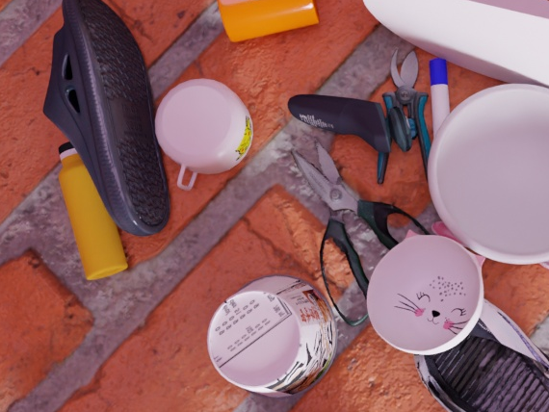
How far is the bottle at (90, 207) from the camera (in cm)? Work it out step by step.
Opposite edges: (69, 143), (107, 277)
Physical size across the line of sight ≈ 14.6 cm
Apparent size = √((107 - 69)² + (277 - 143)²) = 139 px
Focal length ≈ 880 px
Depth = focal length × physical size / apparent size = 880 × 14.6 / 139 = 92.4 cm
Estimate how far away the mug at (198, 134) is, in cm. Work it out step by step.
Opposite edges: (185, 81), (224, 172)
Physical size across the line of sight ≈ 10.3 cm
Apparent size = √((224 - 185)² + (172 - 81)²) = 99 px
Depth = focal length × physical size / apparent size = 880 × 10.3 / 99 = 91.6 cm
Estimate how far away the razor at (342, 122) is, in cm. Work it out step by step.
Opposite edges: (293, 116), (409, 136)
Physical size across the line of sight ≈ 12.2 cm
Apparent size = √((409 - 293)² + (136 - 116)²) = 118 px
Depth = focal length × physical size / apparent size = 880 × 12.2 / 118 = 91.0 cm
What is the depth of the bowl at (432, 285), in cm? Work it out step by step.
Opposite edges: (425, 235), (425, 355)
Physical size across the line of sight ≈ 11.6 cm
Apparent size = 355 - 235 = 120 px
Depth = focal length × physical size / apparent size = 880 × 11.6 / 120 = 85.1 cm
